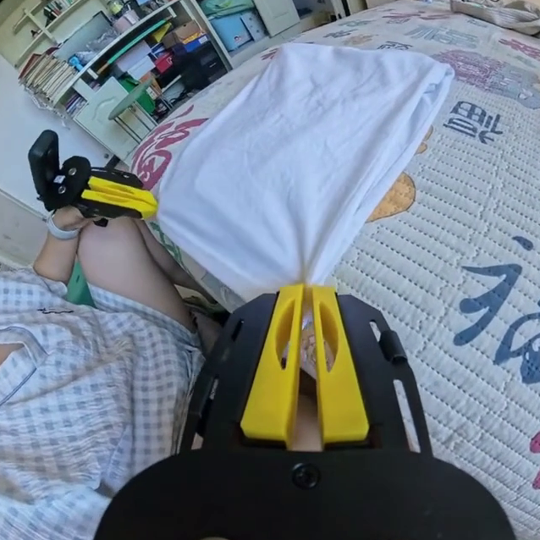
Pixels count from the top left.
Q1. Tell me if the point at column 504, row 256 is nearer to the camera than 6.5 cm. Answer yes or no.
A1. No.

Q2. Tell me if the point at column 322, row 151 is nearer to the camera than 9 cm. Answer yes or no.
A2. No.

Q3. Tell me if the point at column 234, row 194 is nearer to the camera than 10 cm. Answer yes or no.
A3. No.

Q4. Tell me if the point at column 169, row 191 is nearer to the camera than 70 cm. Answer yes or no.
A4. Yes.

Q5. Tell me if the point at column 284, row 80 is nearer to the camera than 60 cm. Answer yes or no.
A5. Yes.

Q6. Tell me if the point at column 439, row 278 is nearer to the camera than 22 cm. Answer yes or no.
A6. Yes.

